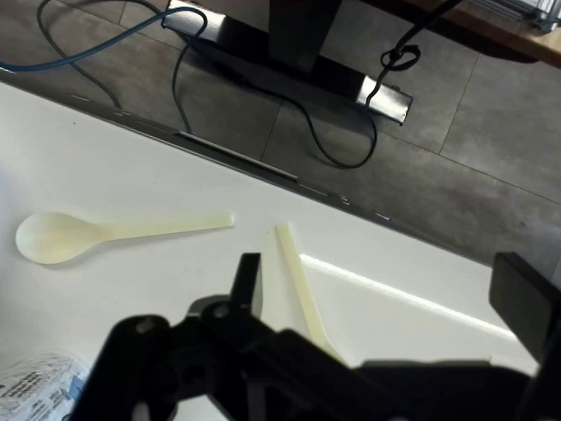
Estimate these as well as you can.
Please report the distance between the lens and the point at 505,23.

44.3 cm

